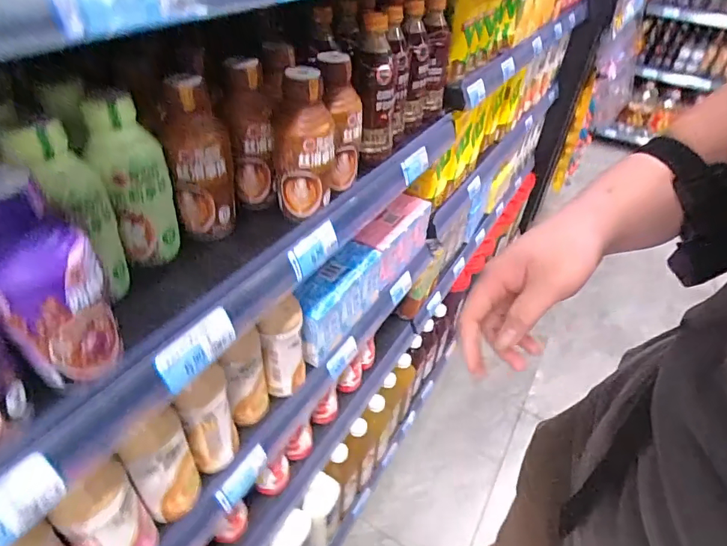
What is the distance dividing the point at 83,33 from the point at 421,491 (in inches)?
53.78

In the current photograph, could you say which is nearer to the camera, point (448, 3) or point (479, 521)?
point (448, 3)

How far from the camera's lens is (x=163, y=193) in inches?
16.71

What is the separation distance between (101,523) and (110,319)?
8.32 inches

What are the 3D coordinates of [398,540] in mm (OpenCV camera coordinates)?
(92, 700, 1212)

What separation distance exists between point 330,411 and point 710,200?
0.72 metres

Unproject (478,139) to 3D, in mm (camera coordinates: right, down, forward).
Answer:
(267, -309, 1073)

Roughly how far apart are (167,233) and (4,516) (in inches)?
9.75

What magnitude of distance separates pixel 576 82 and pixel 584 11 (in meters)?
0.31

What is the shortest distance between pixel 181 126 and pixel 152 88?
3.8cm

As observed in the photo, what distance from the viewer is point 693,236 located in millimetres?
362

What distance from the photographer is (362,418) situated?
1.07 meters

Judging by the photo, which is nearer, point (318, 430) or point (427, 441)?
point (318, 430)

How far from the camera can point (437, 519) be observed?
1274 mm

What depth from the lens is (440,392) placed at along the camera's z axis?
59.93 inches

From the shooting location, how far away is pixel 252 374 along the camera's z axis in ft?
1.92

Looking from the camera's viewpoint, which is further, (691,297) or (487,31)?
(691,297)

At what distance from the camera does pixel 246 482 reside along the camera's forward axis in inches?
23.38

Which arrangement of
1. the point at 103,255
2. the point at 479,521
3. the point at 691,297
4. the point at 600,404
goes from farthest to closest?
the point at 691,297
the point at 479,521
the point at 600,404
the point at 103,255

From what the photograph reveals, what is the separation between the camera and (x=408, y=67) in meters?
0.62

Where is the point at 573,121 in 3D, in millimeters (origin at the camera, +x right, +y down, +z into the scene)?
(870, -628, 1915)

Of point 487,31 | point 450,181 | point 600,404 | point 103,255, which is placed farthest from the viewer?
point 450,181

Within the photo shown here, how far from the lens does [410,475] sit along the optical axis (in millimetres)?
1355
